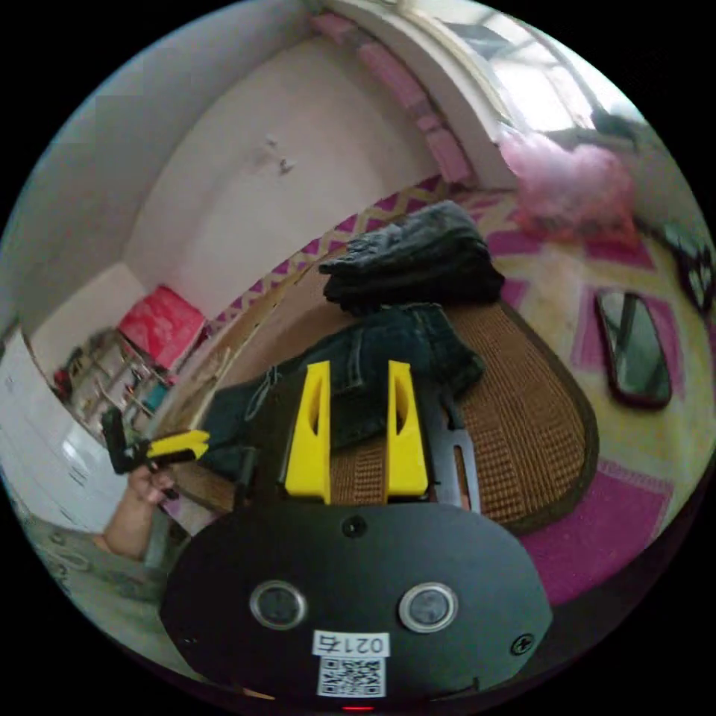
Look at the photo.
Q: For this image, is the spot at (369, 183) less than 0.8 metres away from the camera?
[A] Yes
[B] No
A: B
Q: Any idea how far the spot at (385, 245) is from the spot at (355, 294)?
[A] 0.32 metres
[B] 0.70 metres
[C] 0.15 metres
[D] 0.07 metres
A: C
Q: Report the depth value at the spot at (355, 294).
[A] 0.46 metres
[B] 0.21 metres
[C] 0.14 metres
[D] 0.31 metres
A: A
Q: I need to know: is the spot at (503, 498) over 0.06 metres from the camera?
[A] No
[B] Yes
A: B
Q: Give me the depth of the spot at (259, 229).
[A] 1.15 metres
[B] 1.71 metres
A: B
Q: Check if the spot at (385, 216) is closer to camera than the spot at (385, 245).
[A] Yes
[B] No
A: B
